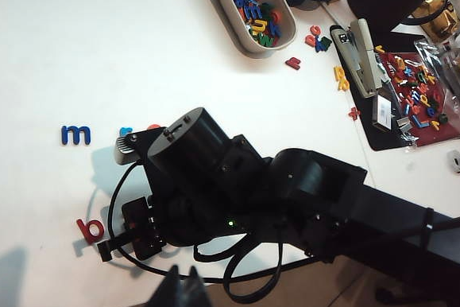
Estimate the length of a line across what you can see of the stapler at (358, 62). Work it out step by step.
True size: about 14.6 cm
Opposite edges: (349, 30), (369, 97)
Size in pixels = sqrt((369 - 349)^2 + (97 - 30)^2) = 70 px
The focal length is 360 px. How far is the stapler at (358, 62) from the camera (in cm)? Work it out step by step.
Distance from the camera = focal length * true size / size in pixels = 360 * 14.6 / 70 = 75.1 cm
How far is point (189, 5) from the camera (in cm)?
61.9
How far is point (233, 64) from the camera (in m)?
0.621
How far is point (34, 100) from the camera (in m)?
0.450
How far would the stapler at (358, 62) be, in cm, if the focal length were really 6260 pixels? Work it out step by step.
Distance from the camera = focal length * true size / size in pixels = 6260 * 14.6 / 70 = 1305.7 cm
